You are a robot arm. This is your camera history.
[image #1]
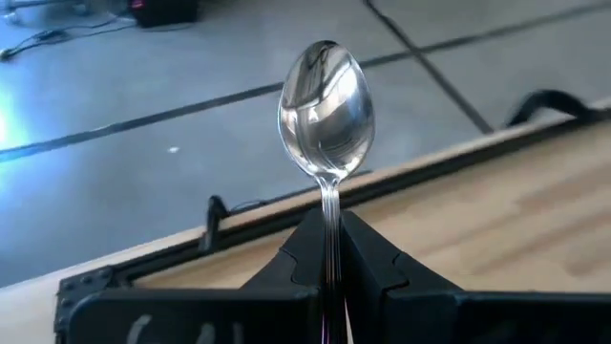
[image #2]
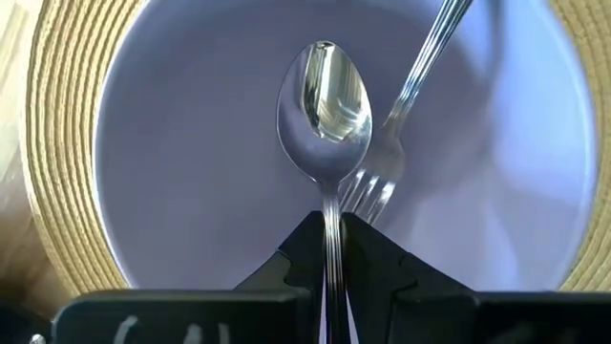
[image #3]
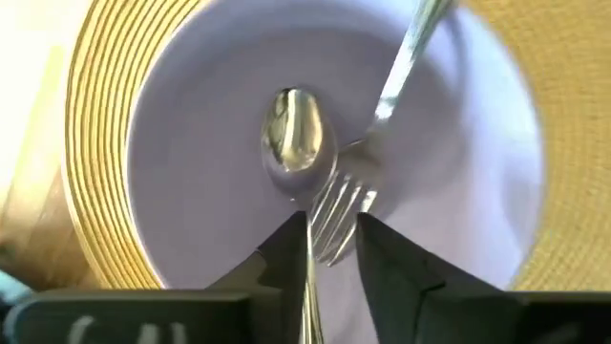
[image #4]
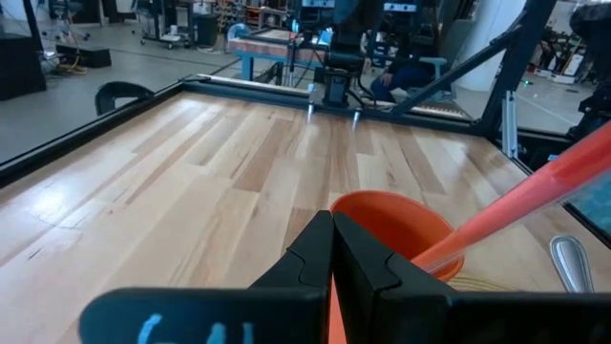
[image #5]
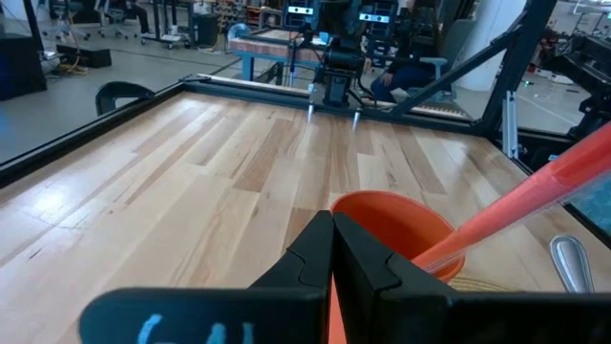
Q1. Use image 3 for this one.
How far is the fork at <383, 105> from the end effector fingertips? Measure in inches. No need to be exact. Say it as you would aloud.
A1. Three inches

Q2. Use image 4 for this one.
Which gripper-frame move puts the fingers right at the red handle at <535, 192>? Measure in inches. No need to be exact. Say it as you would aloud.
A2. Right: two inches, up: one inch and back: one inch

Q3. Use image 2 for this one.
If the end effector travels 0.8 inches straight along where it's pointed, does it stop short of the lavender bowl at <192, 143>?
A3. Yes

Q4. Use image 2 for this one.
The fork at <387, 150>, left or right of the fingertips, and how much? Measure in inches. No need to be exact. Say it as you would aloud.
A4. Right: one inch

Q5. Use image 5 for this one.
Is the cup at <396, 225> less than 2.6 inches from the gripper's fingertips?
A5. No

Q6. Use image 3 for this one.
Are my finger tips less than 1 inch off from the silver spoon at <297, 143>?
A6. No

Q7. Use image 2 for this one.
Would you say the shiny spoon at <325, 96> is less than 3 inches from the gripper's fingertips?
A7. Yes

